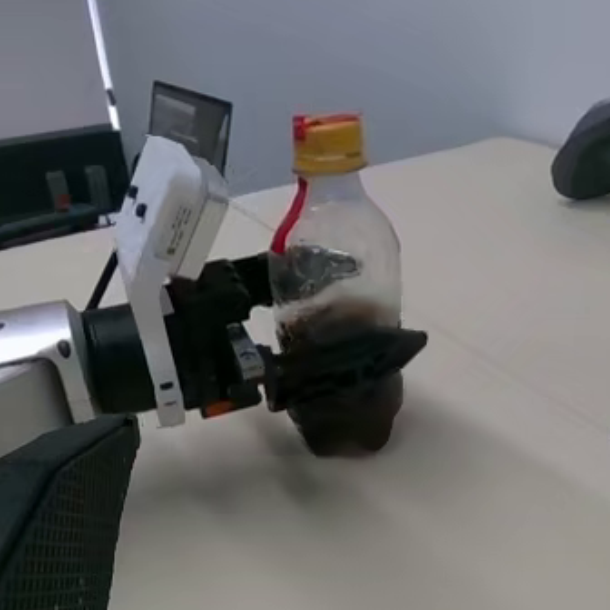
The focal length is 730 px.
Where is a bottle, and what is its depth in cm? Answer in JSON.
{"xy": [334, 260], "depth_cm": 30.3}
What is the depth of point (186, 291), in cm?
29.6
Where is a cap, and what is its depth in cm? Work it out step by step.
Location: (325, 140)
Edges: (295, 145), (362, 142)
Size in pixels = sqrt((362 - 295)**2 + (145 - 142)**2) = 67 px
True size ~ 2.8 cm
Depth = focal length * true size / size in pixels = 730 * 2.8 / 67 = 30.5 cm
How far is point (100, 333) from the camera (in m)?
0.297
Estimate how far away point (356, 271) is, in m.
0.306
